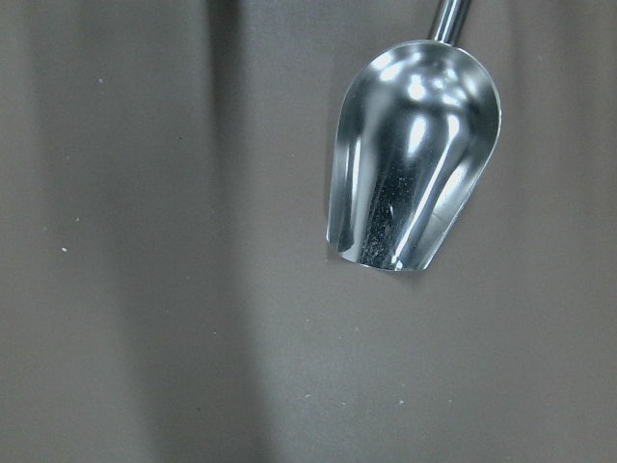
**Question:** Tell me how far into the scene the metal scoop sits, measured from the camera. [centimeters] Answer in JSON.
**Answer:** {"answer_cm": 28.2}

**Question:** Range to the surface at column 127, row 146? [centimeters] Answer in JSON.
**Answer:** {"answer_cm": 30.4}

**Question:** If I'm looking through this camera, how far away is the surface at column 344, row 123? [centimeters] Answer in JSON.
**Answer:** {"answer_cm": 28.2}

